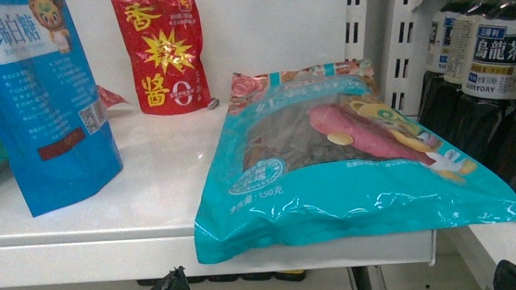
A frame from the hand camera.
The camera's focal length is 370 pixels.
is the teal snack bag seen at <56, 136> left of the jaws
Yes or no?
yes
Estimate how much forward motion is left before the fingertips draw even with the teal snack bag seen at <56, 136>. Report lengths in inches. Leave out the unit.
7.1
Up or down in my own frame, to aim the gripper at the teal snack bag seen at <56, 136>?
down
